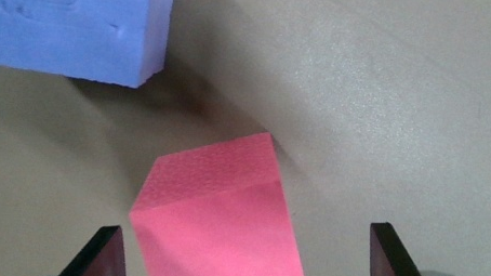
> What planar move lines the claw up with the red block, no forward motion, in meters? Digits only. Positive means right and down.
(-0.009, +0.001)
